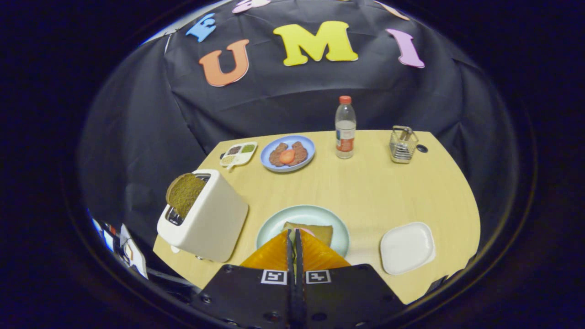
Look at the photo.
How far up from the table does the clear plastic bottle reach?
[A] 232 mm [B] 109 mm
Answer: A
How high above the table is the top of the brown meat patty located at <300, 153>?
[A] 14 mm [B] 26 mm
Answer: B
